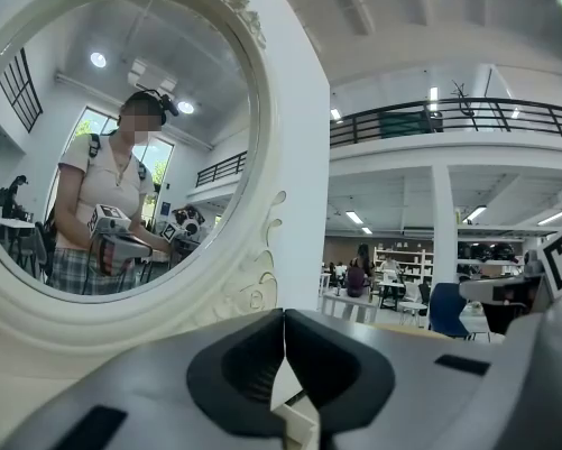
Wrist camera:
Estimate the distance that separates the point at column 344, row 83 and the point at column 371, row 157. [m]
That's roughly 2.375 metres.

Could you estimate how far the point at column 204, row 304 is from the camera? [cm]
22.2 centimetres from the camera.

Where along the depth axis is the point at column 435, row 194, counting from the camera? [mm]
Somewhere near 1728 millimetres.

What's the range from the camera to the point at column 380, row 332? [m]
0.067 metres, roughly.

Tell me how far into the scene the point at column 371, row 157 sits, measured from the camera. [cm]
237.7 centimetres from the camera.

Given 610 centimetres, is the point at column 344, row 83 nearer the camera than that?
Yes

